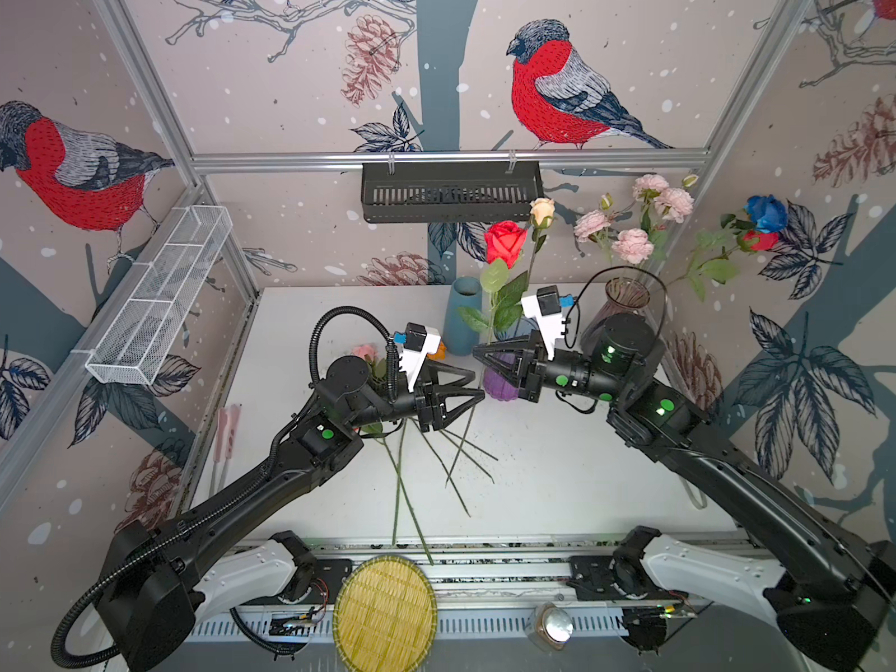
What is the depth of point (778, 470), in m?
0.780
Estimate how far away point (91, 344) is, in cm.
65.6
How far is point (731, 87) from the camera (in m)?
0.864
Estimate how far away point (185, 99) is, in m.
0.887
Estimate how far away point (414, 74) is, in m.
0.862
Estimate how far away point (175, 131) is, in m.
0.892
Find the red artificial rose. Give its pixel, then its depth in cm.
(710, 260), 81.4 cm
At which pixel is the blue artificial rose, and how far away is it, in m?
(767, 214), 0.729 m
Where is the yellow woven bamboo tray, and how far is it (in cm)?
(385, 614), 70.4 cm
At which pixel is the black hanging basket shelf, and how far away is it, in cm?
(433, 190), 110.3 cm
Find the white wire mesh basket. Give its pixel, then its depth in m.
(130, 357), 0.702 m
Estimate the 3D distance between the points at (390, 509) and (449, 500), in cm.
12.4
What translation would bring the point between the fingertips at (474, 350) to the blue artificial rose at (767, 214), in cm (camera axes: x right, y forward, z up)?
54.1, 13.2, 23.6
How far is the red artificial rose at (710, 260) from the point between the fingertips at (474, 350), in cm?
56.7
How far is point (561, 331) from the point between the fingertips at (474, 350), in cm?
12.5
